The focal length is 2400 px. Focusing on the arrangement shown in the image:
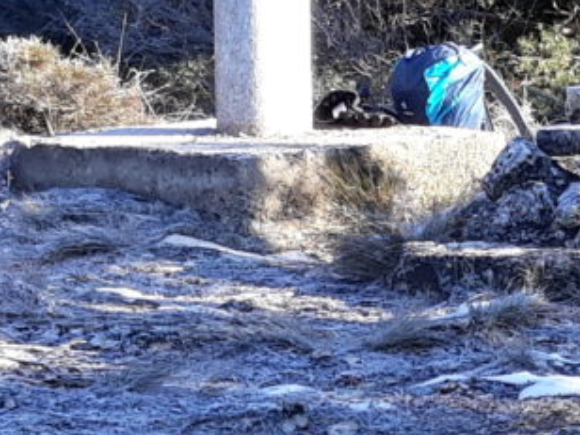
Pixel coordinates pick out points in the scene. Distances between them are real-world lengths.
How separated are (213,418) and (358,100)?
231 inches

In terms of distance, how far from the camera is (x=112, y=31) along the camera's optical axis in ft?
47.6

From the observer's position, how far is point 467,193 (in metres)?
7.58

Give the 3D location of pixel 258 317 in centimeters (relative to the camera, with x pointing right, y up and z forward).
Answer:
(-7, -24, 602)

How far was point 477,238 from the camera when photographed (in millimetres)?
6592

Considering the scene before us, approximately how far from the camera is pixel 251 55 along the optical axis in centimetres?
875

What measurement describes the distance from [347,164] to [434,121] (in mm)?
1322

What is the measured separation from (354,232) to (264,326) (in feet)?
4.18

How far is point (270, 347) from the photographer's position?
563cm

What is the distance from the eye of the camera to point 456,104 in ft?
30.6

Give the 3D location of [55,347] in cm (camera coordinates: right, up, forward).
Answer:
(-52, -29, 564)

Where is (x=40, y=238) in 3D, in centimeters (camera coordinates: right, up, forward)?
(-72, -6, 735)

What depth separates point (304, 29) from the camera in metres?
8.93

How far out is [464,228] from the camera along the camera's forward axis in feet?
21.9

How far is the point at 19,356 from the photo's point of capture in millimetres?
5488
